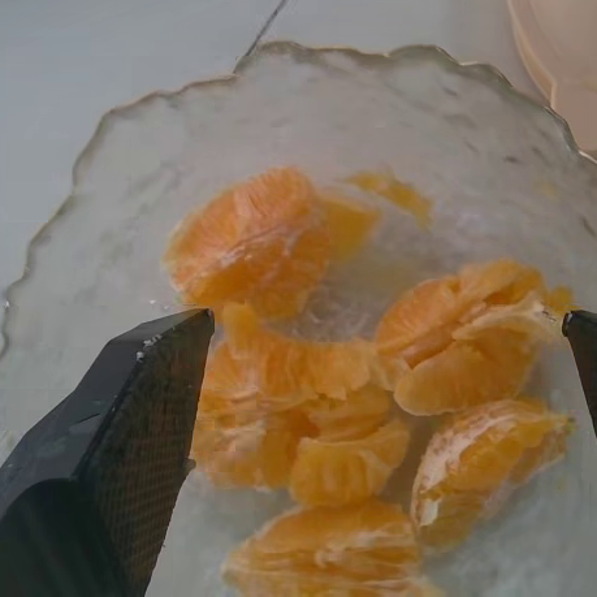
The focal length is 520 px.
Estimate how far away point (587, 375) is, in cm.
9.4
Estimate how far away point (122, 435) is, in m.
0.06
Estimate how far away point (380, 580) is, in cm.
14.8
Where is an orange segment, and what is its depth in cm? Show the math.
Position in the image: (497, 444)
Opposite edges: (413, 517), (543, 405)
Size in the image = sqrt((543 - 413)^2 + (517 - 405)^2) = 172 px
Physical size: about 4.8 cm
Depth = focal length * physical size / size in the image = 520 * 4.8 / 172 = 14.5 cm
